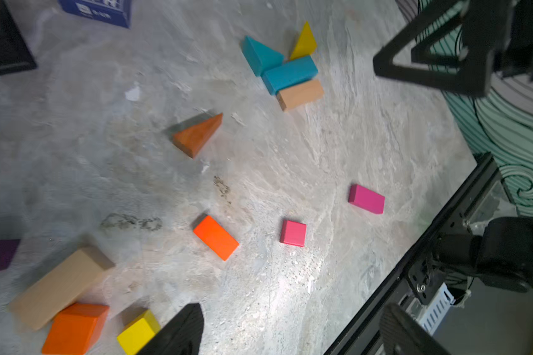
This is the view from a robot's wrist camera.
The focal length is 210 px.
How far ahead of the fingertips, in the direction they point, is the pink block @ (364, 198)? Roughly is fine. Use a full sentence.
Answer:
Looking down the gripper's axis, the fingertips are behind the pink block @ (364, 198) by 23 cm.
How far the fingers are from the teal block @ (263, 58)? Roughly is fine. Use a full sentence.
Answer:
The teal block @ (263, 58) lies roughly 29 cm from the fingertips.
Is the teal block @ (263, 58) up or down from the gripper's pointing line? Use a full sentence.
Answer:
For pointing at the teal block @ (263, 58), the required vertical shift in the gripper's own frame is up.
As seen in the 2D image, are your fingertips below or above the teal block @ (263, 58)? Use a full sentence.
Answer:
In the 2D image, the fingertips are below the teal block @ (263, 58).
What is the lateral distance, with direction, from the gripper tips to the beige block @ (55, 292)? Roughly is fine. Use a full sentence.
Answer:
The sideways correction needed to align the end effector with the beige block @ (55, 292) is 20 cm to the left.
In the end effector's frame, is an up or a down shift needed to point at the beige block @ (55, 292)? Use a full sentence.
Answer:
For pointing at the beige block @ (55, 292), the required vertical shift in the gripper's own frame is down.
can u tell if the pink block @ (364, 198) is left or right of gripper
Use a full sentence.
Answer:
Relative to the gripper, the pink block @ (364, 198) is on the right.
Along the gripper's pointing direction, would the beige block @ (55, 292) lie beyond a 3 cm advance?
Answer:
Yes
